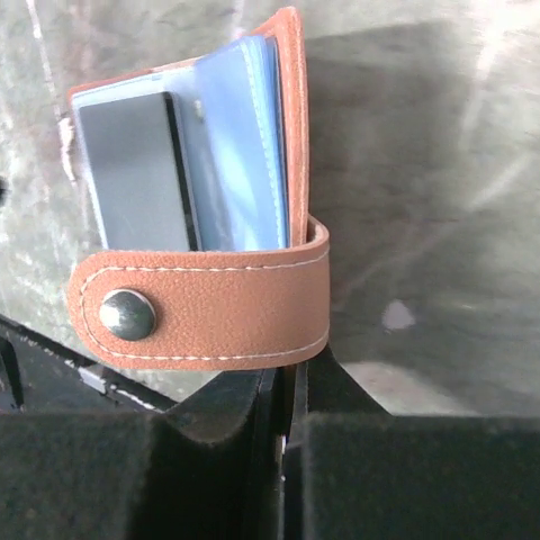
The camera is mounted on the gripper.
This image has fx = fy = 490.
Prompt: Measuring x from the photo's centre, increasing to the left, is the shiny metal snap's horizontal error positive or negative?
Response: Positive

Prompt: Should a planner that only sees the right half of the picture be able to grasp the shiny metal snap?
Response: No

